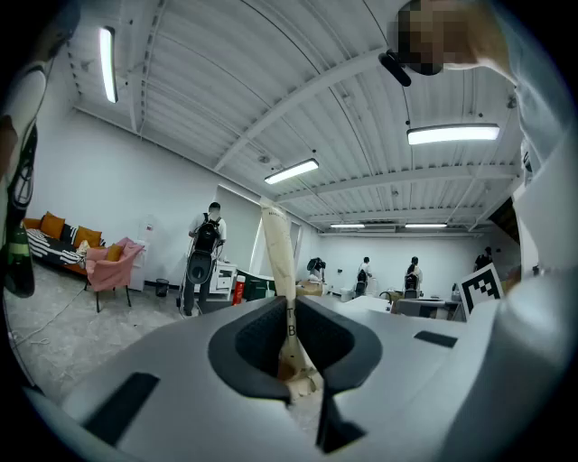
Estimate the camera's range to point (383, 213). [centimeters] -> 347.9
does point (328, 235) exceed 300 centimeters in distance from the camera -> yep
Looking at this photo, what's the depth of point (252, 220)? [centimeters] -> 387.5
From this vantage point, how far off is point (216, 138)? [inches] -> 78.6
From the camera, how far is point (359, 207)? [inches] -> 144.5
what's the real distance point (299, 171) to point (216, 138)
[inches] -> 64.2
